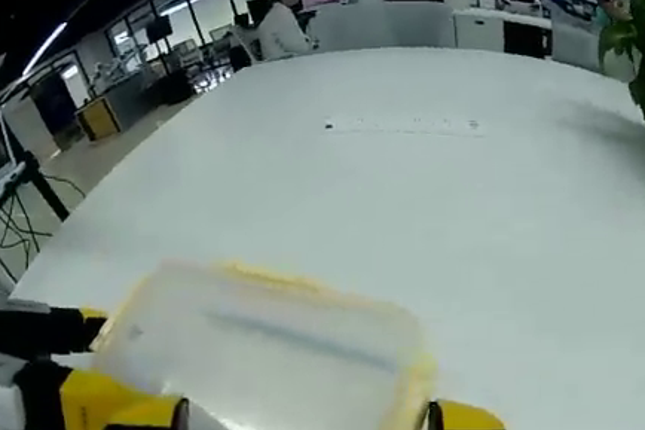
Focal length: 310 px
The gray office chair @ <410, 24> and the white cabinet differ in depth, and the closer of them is the gray office chair.
